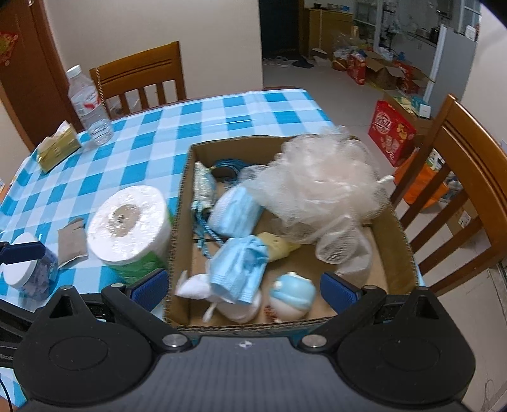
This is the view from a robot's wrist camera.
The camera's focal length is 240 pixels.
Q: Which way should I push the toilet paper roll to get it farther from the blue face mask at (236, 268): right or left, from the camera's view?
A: left
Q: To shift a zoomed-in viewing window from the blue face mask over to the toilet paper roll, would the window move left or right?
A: left
